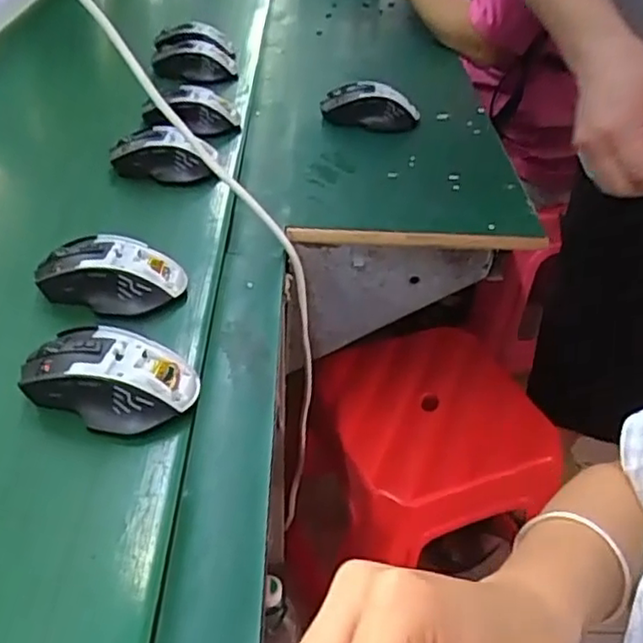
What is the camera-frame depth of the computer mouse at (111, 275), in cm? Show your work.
Opposite edges: (45, 258), (184, 293)
Actual size parallel to the image plane ~ 11.3 cm
Size in pixels = sqrt((184 - 45)**2 + (293 - 258)**2) = 143 px
Focal length ~ 660 px
Depth = focal length * actual size / size in pixels = 660 * 11.3 / 143 = 52.2 cm
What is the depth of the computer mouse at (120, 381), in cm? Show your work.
Opposite edges: (38, 347), (184, 413)
Actual size parallel to the image plane ~ 10.5 cm
Size in pixels = sqrt((184 - 38)**2 + (413 - 347)**2) = 160 px
Depth = focal length * actual size / size in pixels = 660 * 10.5 / 160 = 43.3 cm
